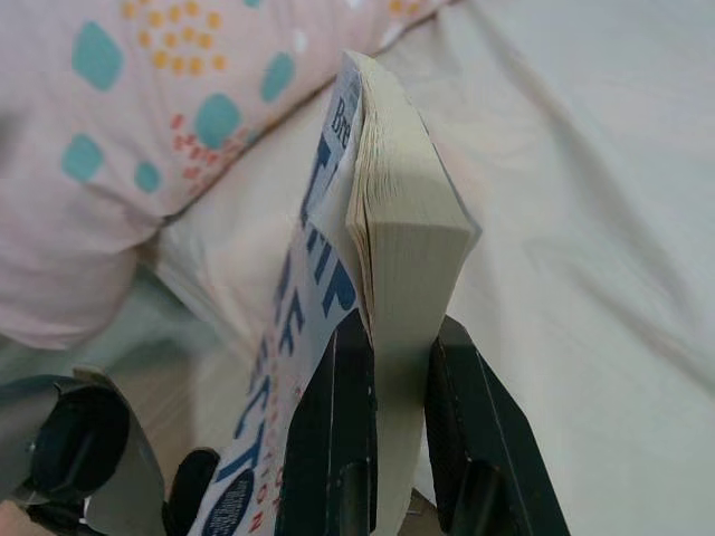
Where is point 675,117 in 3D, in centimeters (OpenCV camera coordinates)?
(19.0, -8.7, 26.9)

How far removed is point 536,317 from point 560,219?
60 millimetres

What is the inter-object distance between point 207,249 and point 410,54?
194mm

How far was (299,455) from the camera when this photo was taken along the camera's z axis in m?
0.067

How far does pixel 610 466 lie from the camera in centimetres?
20.6

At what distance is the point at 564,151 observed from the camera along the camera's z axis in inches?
10.70

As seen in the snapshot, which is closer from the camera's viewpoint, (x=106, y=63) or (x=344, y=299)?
(x=344, y=299)

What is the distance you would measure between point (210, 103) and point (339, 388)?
0.228 metres

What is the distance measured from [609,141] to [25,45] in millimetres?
319

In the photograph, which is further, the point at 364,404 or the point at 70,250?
the point at 70,250

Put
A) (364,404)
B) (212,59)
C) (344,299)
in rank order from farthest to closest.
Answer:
(212,59)
(344,299)
(364,404)

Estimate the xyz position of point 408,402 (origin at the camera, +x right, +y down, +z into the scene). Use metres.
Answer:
(0.010, 0.028, 0.092)

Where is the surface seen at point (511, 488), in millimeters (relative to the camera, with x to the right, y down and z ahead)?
(21, 32, 63)

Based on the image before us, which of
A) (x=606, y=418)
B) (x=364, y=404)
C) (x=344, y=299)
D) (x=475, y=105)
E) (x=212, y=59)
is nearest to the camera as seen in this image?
(x=364, y=404)

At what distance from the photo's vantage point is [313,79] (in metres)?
0.296

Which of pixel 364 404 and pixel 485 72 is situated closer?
pixel 364 404

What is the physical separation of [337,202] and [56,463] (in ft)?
1.307

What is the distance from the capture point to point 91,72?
0.758 ft

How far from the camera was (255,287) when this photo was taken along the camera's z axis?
28.3 cm

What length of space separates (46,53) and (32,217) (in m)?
0.084

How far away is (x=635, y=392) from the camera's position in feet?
0.708

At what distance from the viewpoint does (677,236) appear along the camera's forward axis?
0.788 feet

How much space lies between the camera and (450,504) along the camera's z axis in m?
0.073
